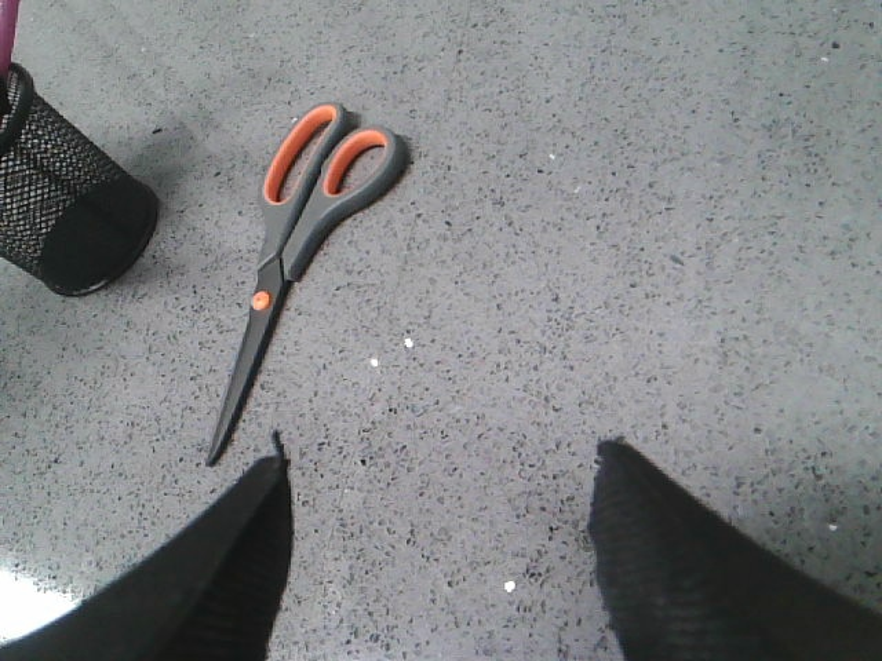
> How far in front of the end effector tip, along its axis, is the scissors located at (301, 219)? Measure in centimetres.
23.9 centimetres.
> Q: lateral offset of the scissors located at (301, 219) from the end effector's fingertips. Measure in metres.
Left: 0.070 metres.
